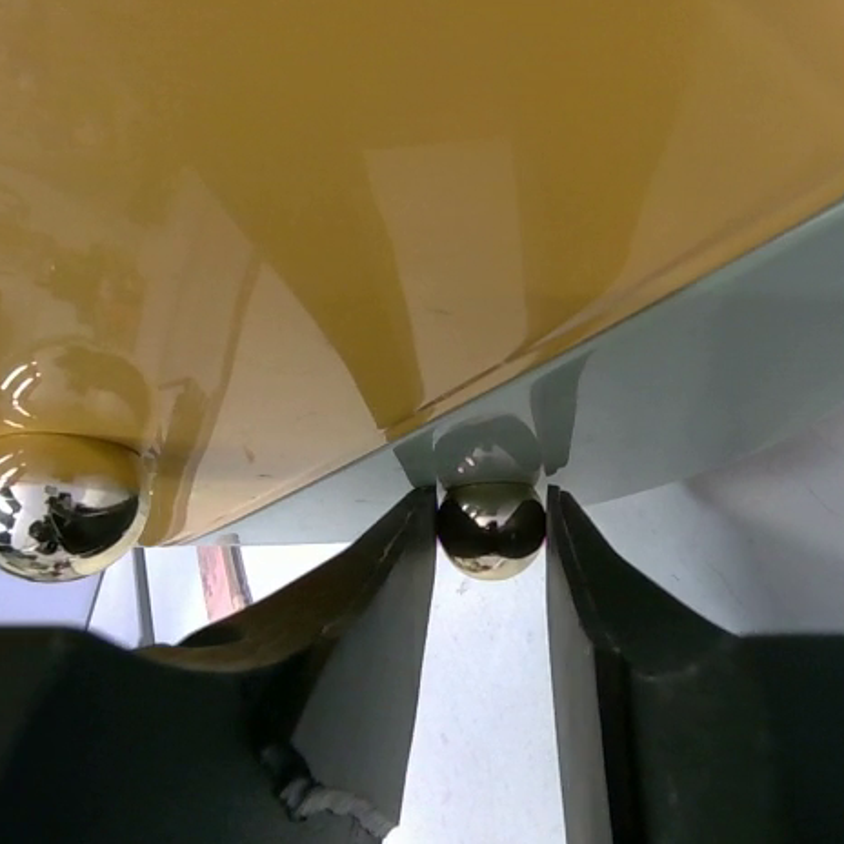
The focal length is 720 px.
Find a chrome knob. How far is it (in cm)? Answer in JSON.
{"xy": [55, 504], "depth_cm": 10.1}
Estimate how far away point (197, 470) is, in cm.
12.5
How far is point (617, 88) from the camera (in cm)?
5.5
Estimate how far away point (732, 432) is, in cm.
12.0
